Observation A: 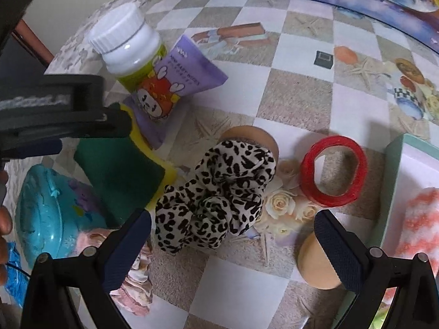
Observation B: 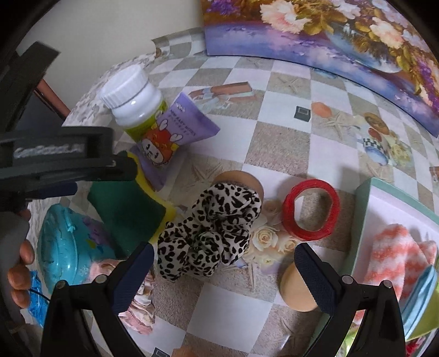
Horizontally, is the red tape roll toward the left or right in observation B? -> right
